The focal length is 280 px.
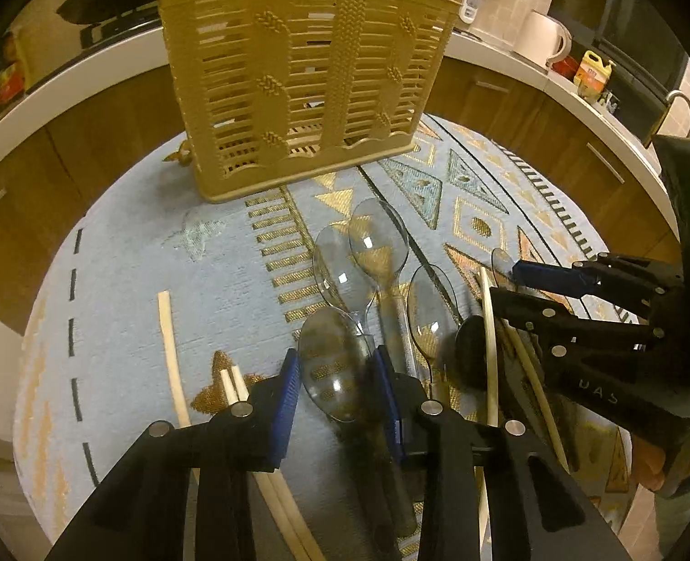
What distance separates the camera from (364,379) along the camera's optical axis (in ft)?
0.40

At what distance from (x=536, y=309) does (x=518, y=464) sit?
95 millimetres

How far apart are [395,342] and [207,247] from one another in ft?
0.40

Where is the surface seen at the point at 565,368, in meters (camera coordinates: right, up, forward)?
(0.083, -0.032, 0.078)

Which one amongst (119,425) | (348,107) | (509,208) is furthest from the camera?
(509,208)

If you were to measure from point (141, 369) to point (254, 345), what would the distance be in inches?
2.60

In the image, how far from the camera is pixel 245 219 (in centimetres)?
16.8

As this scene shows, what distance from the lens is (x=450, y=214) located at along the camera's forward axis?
0.637ft

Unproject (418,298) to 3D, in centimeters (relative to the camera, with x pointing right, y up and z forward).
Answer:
(4.2, -1.0, 15.6)

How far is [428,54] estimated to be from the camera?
14.2 cm

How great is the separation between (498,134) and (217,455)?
0.88 meters

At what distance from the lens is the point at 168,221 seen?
161mm

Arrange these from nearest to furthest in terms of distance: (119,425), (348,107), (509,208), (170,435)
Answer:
1. (170,435)
2. (119,425)
3. (348,107)
4. (509,208)

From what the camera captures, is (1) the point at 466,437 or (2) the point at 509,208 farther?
(2) the point at 509,208

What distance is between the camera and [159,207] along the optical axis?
0.545ft

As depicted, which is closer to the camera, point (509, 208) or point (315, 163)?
point (315, 163)

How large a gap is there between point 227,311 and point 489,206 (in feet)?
0.69

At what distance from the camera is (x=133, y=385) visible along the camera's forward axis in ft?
0.36

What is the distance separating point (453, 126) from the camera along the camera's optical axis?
273mm

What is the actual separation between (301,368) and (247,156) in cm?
12.9

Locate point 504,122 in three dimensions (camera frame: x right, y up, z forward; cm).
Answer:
(44.2, 43.9, 59.5)

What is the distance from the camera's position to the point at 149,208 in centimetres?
16.4

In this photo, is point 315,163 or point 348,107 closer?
point 348,107
